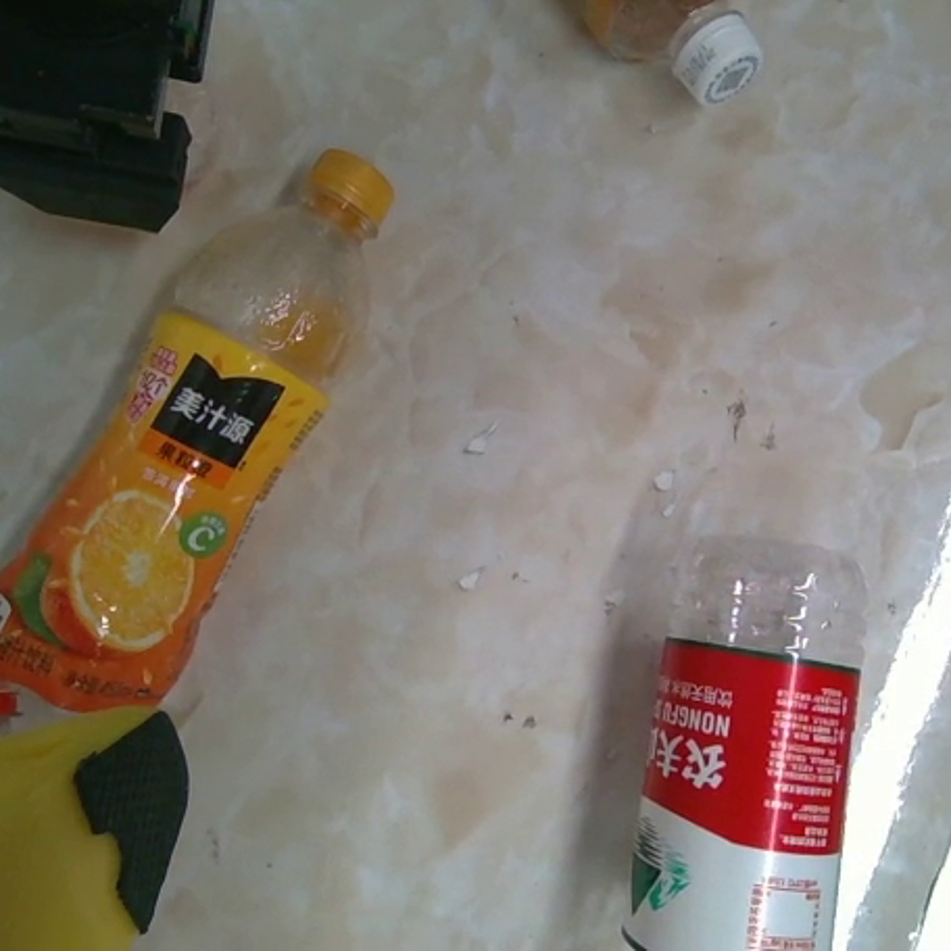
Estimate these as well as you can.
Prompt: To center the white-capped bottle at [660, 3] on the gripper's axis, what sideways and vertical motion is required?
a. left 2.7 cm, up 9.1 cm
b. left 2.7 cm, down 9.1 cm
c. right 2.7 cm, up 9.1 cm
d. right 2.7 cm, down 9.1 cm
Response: c

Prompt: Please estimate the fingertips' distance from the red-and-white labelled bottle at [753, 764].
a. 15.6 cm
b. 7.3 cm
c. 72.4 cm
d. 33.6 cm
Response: a

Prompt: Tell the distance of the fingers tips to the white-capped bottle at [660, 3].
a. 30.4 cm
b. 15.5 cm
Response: a

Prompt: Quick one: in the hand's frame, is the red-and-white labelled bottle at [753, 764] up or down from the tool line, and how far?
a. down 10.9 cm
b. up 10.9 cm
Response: a

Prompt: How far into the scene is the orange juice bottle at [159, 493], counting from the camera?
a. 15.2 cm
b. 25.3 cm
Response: b

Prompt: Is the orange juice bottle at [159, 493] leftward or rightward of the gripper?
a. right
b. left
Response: b

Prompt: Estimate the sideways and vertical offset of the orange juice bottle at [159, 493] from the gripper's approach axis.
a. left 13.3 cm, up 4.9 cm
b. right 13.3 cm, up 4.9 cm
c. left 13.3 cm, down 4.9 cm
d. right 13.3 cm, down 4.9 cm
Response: c

